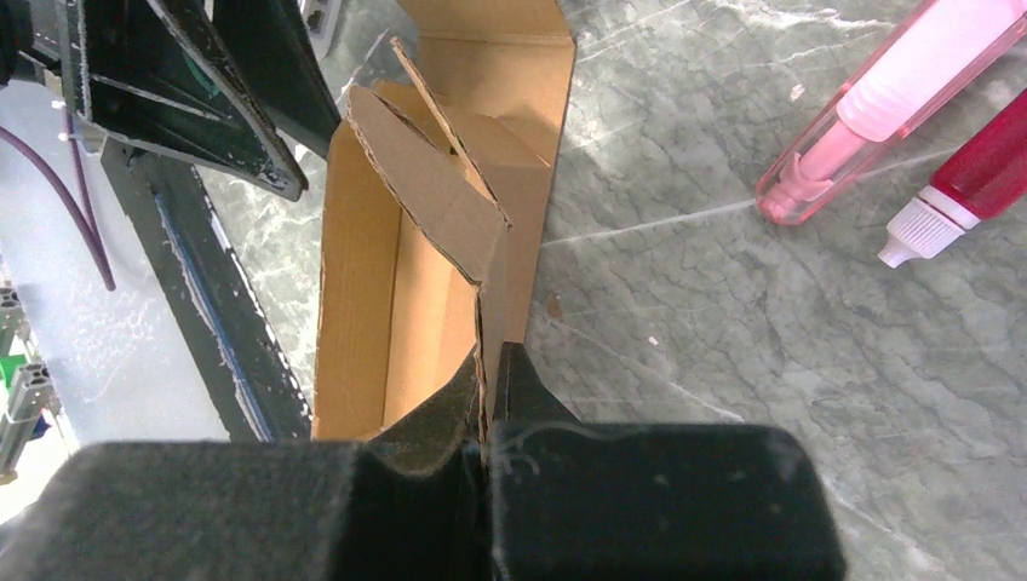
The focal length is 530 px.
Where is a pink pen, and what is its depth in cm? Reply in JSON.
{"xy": [957, 33], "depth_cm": 14.7}
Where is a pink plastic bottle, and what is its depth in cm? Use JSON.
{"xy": [979, 182], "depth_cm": 14.7}
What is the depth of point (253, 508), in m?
0.031
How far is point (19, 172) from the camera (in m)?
0.629
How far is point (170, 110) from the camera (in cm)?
20.9
